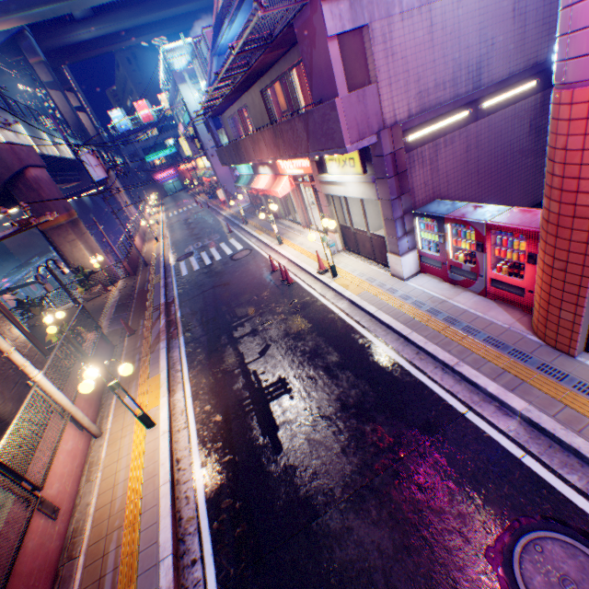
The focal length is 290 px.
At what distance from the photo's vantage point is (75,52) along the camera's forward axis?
4544 centimetres

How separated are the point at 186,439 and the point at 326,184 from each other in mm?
9364

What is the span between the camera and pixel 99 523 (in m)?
5.84

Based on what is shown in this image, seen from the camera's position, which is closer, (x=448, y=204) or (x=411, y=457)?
(x=411, y=457)

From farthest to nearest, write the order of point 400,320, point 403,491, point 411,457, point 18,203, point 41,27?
point 41,27 → point 18,203 → point 400,320 → point 411,457 → point 403,491

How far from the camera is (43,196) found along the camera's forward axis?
17250mm

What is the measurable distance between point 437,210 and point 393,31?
425 centimetres

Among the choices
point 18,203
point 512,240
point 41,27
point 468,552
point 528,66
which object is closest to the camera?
point 468,552

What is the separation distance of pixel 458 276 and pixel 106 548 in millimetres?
9804

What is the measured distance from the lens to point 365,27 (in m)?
6.56

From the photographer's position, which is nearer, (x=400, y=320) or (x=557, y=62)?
(x=557, y=62)

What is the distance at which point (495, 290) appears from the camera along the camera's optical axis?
7.18 metres

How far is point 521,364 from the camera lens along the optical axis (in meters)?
5.73

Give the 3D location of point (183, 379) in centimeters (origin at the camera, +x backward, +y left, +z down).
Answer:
(-921, 347, 266)

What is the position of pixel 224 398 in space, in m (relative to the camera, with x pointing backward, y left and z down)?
(-7.95, 1.90, 2.80)

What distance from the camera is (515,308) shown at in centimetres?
697

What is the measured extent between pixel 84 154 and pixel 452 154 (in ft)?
63.9

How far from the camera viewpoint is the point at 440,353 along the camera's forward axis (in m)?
6.59

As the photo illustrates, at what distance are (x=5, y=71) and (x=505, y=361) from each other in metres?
69.0

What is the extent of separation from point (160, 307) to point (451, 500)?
43.8 ft

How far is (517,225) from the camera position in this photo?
607cm

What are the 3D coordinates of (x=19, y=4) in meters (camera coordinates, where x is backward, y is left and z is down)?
(-29.78, 27.78, -29.36)

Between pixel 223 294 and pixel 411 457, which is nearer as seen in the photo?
pixel 411 457
